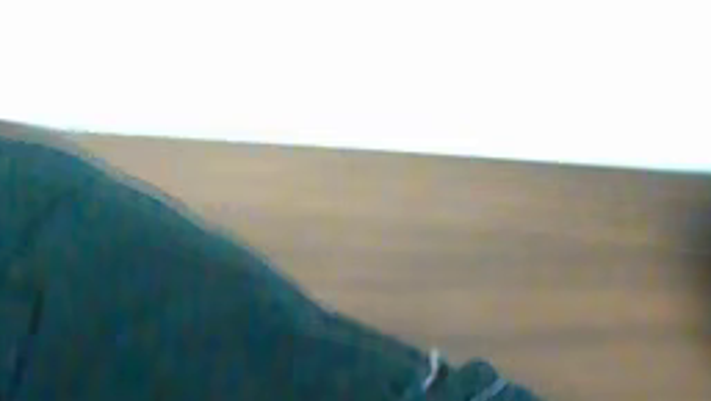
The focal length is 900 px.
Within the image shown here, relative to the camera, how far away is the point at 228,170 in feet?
1.423

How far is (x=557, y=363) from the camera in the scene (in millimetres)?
401

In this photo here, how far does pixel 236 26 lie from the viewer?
383 mm

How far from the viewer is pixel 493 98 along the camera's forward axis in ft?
1.387

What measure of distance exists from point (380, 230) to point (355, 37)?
3.62 inches

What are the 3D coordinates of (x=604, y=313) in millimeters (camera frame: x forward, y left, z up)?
(423, -121, -55)

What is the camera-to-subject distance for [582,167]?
1.550 feet

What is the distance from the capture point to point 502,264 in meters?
0.429

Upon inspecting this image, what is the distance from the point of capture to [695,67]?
0.411 m

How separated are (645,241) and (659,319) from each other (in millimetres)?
46

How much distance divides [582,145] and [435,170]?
0.076 metres

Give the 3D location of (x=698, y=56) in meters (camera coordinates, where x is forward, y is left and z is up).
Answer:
(0.404, -0.157, 0.066)

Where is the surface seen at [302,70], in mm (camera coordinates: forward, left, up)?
(405, 21, 56)

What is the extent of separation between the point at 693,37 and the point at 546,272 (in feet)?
0.417

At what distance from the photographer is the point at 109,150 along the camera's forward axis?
42.8 cm

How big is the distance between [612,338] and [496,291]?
2.38 inches

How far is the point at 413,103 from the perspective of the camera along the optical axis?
424mm
